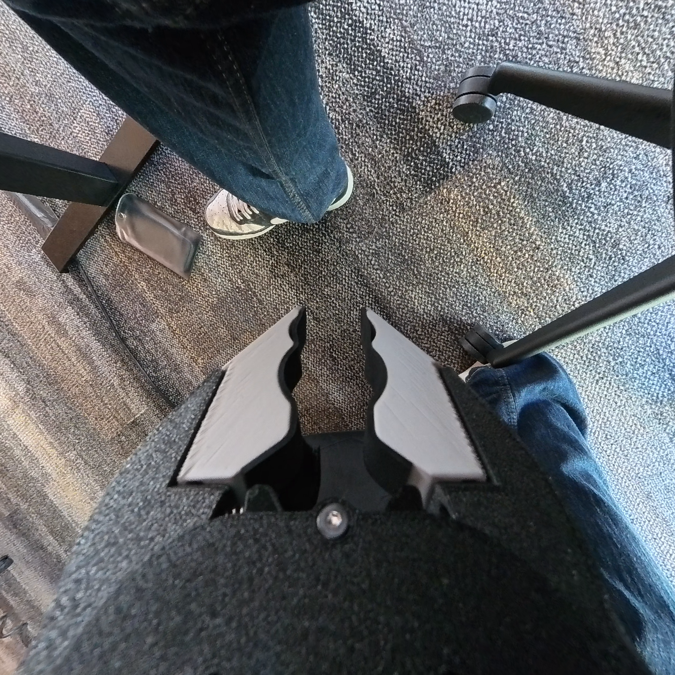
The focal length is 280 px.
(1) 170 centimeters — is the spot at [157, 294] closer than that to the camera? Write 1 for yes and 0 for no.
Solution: 1
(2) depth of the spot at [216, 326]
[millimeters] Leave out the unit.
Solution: 681
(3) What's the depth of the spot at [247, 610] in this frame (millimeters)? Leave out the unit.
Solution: 41
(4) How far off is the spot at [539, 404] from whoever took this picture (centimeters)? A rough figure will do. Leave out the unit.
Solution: 39
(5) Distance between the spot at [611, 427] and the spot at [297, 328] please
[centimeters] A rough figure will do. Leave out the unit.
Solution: 67
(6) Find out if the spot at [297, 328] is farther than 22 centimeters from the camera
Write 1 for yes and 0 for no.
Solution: 0
